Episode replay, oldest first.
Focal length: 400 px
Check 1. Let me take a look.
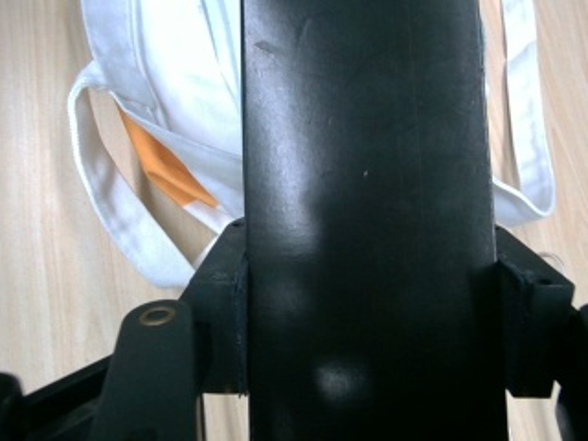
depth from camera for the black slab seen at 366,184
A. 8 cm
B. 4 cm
A.
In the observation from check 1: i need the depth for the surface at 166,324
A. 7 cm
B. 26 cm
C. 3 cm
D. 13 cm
A.
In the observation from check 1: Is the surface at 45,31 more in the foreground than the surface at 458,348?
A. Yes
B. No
B.
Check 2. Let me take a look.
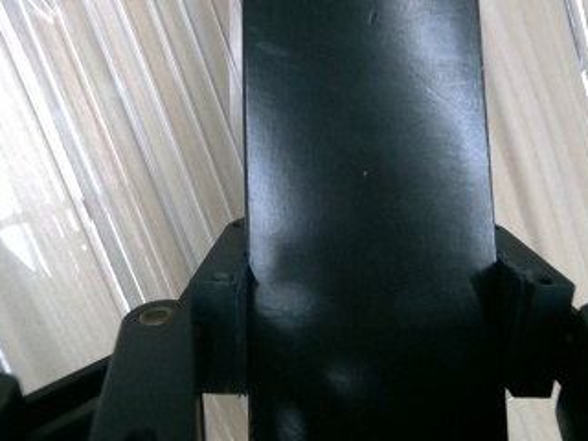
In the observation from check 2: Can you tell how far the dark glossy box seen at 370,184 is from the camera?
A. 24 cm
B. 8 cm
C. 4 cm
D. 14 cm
B.
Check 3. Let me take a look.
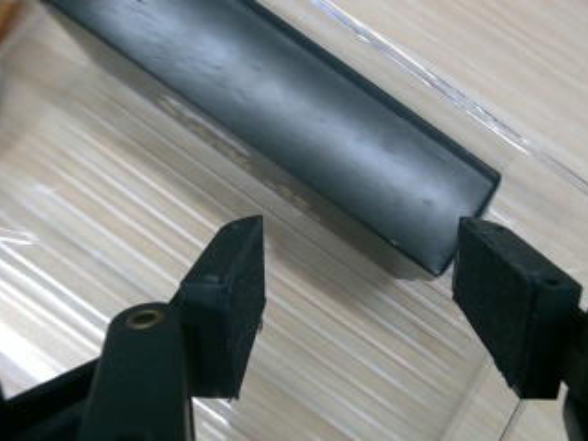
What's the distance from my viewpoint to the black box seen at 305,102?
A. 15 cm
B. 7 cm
A.
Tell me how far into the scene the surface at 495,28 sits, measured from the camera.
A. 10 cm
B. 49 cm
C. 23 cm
C.
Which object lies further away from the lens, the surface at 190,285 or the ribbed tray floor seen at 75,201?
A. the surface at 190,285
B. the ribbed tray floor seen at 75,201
B.
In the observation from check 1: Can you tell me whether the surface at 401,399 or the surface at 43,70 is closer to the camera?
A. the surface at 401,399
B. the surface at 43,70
A.
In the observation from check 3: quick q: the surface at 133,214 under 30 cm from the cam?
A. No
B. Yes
B.
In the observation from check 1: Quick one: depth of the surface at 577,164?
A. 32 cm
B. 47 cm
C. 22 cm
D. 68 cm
A.
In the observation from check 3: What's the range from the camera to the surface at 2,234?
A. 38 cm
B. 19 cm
B.
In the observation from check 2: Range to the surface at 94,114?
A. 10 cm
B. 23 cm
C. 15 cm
C.
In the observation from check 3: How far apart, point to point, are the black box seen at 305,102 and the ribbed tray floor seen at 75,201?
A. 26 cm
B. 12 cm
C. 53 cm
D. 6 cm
B.
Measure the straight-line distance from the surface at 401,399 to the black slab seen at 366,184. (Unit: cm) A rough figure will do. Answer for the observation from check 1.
4 cm
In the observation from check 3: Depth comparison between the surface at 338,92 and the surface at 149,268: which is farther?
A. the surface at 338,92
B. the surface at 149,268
B.
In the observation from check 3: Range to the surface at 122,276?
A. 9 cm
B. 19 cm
B.
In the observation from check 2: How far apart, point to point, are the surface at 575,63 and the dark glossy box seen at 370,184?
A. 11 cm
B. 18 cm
B.
